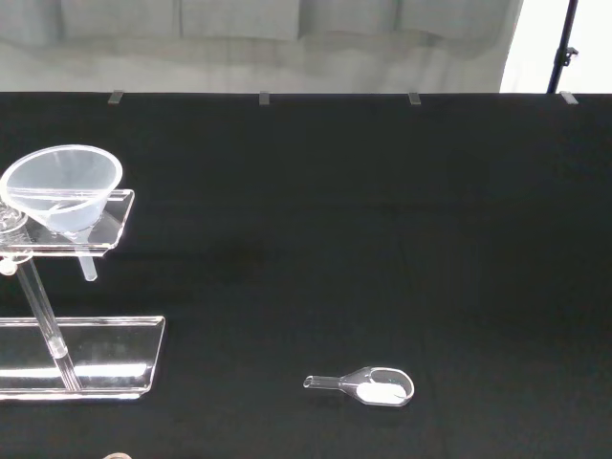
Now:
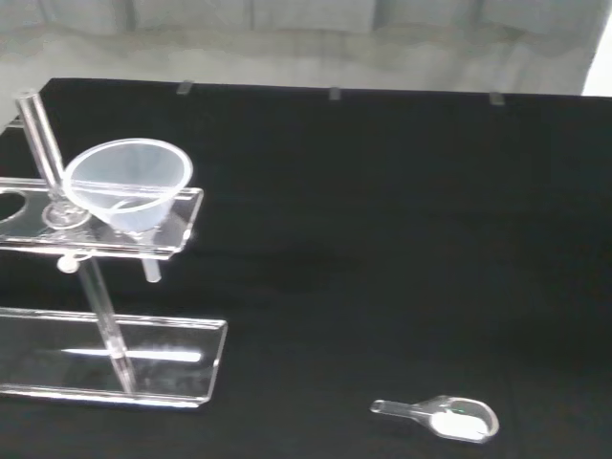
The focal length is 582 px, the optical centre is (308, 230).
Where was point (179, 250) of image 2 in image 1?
[113, 246]
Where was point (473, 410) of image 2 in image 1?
[393, 378]
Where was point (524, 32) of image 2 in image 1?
[440, 37]
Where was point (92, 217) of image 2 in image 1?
[28, 220]
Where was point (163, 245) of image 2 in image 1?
[98, 242]
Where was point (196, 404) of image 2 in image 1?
[138, 395]
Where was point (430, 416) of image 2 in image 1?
[356, 386]
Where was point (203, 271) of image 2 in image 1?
[141, 271]
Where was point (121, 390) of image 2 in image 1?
[64, 387]
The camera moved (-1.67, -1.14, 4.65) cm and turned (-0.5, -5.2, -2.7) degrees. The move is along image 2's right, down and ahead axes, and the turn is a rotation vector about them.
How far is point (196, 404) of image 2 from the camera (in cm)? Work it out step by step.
In image 1: (138, 395)
Lens distortion: small
With the camera's turn undone = (138, 395) rotated by (0.5, 5.2, 2.7) degrees = (187, 379)
Disparity in y = 379 - 404 = -25 px
Pixels from centre = 379 - 230 = 149 px
Depth = (focal length * move down - pixels from centre * move ahead) / disparity = (582 * (-1.14) - 149 * 4.65) / (-25) = (-663.48 - 692.85) / (-25) = -1356.33 / (-25) = 54.3 cm
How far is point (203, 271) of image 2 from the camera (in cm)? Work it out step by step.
In image 1: (141, 271)
Lens distortion: small
With the camera's turn undone = (141, 271) rotated by (0.5, 5.2, 2.7) degrees = (195, 259)
Disparity in y = 259 - 271 = -12 px
Pixels from centre = 259 - 230 = 29 px
Depth = (focal length * move down - pixels from centre * move ahead) / disparity = (582 * (-1.14) - 29 * 4.65) / (-12) = (-663.48 - 134.85) / (-12) = -798.33 / (-12) = 66.5 cm
